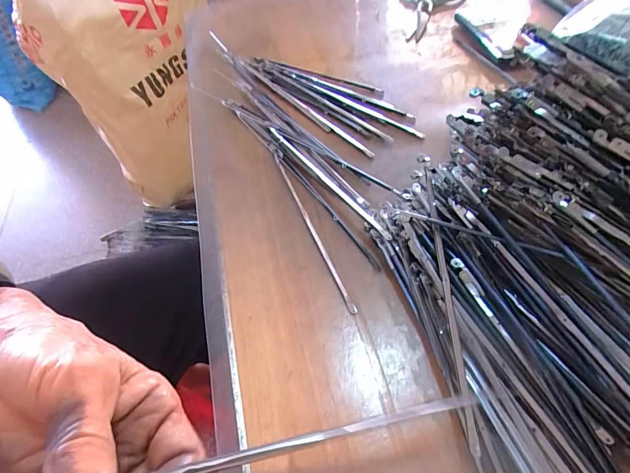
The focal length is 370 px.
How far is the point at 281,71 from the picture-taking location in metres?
0.421

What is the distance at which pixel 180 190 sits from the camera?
3.059 ft

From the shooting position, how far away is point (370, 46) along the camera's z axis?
0.447 metres

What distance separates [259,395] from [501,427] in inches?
5.36

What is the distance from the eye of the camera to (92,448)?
13.9 centimetres

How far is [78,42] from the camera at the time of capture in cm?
66.4

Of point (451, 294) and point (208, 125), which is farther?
point (208, 125)

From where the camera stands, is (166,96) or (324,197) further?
(166,96)

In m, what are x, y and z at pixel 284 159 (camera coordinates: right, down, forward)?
(-0.028, -0.071, 0.339)

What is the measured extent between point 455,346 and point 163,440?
0.162 meters

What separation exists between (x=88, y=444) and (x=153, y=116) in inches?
31.40

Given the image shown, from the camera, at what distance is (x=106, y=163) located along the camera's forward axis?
4.299 ft

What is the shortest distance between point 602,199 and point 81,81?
859 millimetres

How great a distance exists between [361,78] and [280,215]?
20.7cm

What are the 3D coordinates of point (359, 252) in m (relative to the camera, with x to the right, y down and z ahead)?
(0.034, 0.013, 0.280)

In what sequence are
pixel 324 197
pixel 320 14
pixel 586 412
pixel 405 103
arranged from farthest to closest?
pixel 320 14 > pixel 405 103 > pixel 324 197 > pixel 586 412

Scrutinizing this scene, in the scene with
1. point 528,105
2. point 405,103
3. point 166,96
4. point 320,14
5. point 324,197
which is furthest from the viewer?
point 166,96

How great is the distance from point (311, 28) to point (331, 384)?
499 millimetres

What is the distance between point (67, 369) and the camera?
6.06 inches

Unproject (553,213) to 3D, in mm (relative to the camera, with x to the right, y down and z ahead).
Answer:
(133, -13, 204)

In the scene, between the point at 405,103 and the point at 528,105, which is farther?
the point at 405,103

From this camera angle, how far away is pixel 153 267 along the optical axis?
405mm

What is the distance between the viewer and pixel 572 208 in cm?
19.8
